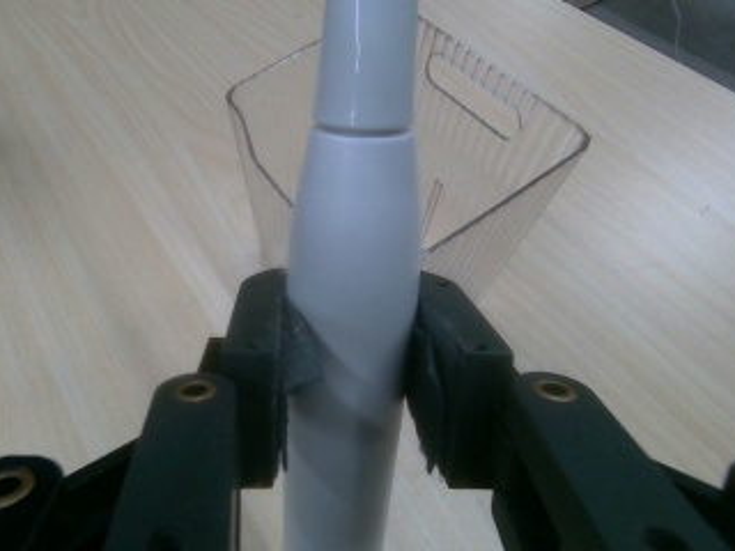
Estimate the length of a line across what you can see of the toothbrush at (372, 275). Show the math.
True span ≈ 2.3 cm
Edges: (288, 274), (419, 276)
Span in pixels = sqrt((419 - 288)^2 + (276 - 274)^2) = 131 px
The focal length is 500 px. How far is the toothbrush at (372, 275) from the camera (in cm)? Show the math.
Distance = focal length * true span / span in pixels = 500 * 2.3 / 131 = 8.8 cm
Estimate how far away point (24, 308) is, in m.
0.27
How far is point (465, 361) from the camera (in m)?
0.07
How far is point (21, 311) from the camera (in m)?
0.27
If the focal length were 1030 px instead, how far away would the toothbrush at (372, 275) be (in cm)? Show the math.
Distance = focal length * true span / span in pixels = 1030 * 2.3 / 131 = 18.1 cm
